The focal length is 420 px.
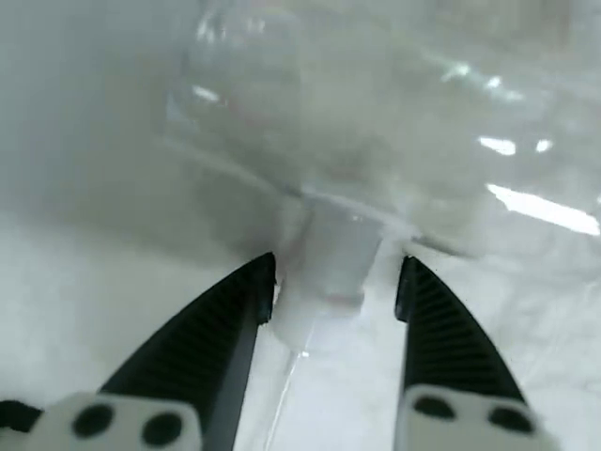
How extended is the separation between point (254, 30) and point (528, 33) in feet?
0.234

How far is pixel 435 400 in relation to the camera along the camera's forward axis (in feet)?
0.262

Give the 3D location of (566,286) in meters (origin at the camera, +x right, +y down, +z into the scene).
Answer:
(0.085, 0.020, 0.140)

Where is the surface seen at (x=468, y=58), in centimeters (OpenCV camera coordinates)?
(4.2, -4.5, 11.3)

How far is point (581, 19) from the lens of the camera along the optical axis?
0.109 metres

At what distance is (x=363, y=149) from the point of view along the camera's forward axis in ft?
0.399

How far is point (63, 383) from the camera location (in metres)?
0.151

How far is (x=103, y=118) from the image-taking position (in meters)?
0.118

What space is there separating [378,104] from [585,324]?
0.103m

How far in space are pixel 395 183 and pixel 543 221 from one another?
48 millimetres

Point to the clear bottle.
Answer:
(395,113)

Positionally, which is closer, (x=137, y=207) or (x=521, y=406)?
(x=521, y=406)

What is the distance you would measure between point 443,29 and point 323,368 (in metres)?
0.112

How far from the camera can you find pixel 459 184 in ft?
0.408

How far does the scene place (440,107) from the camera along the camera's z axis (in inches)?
4.66

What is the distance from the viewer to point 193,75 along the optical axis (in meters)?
0.113

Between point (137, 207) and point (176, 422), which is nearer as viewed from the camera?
point (176, 422)

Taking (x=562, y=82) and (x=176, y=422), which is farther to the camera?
(x=562, y=82)
